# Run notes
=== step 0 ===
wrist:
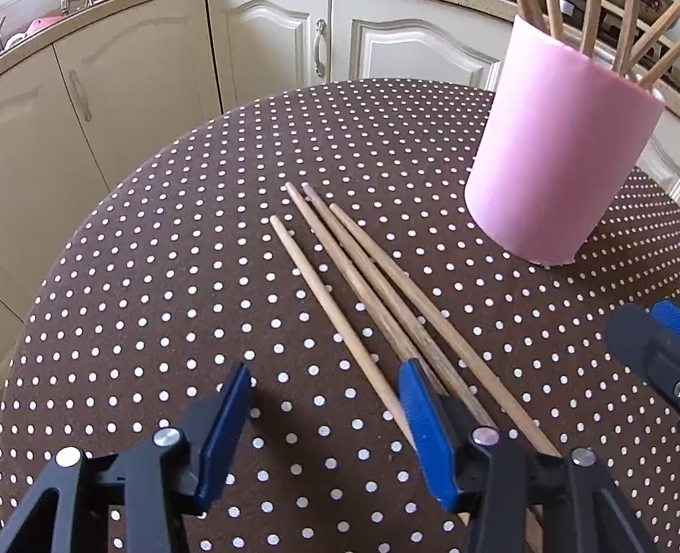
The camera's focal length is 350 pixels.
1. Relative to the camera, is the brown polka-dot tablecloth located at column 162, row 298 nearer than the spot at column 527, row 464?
Nope.
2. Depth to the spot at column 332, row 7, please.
About 0.55 m.
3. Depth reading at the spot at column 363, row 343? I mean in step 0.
About 0.14 m.
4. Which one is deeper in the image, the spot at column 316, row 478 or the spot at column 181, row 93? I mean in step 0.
The spot at column 181, row 93.
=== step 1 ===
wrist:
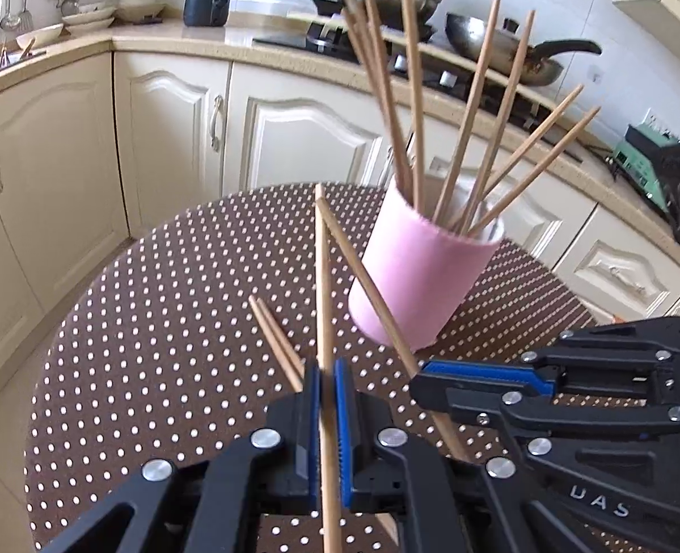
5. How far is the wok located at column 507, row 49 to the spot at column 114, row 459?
About 0.87 m.
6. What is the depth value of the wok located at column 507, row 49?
About 0.56 m.
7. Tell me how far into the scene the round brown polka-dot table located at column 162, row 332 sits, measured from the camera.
About 0.22 m.
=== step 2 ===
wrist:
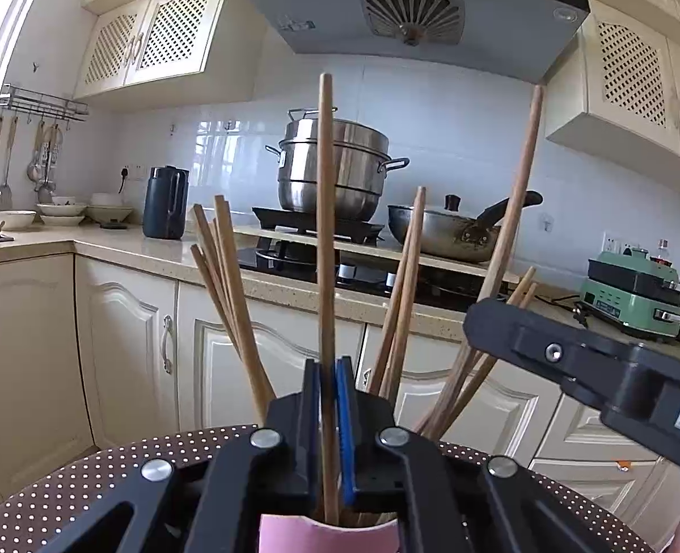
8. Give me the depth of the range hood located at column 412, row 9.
About 0.75 m.
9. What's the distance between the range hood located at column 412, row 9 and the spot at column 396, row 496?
About 1.06 m.
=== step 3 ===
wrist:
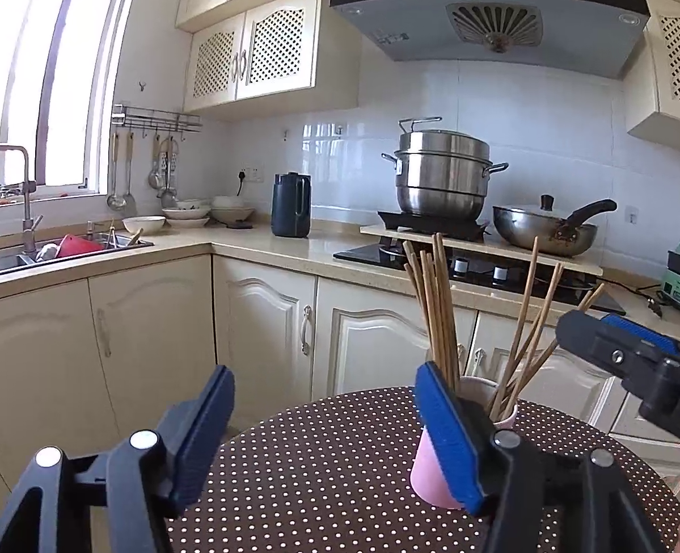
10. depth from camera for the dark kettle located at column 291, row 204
About 1.21 m.
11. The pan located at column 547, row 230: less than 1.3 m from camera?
Yep.
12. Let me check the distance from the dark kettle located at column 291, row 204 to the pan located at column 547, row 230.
About 0.84 m.
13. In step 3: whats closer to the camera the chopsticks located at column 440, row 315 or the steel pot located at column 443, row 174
The chopsticks.
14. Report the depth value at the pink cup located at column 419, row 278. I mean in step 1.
About 0.21 m.
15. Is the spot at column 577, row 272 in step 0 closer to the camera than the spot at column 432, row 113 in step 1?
Yep.
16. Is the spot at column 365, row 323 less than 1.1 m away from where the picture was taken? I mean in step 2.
Yep.
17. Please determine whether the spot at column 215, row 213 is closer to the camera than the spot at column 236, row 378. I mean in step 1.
Nope.
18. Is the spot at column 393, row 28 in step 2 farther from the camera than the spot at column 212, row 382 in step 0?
Yep.
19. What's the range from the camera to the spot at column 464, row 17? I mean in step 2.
About 0.72 m.
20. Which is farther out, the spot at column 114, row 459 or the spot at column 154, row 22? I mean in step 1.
The spot at column 154, row 22.
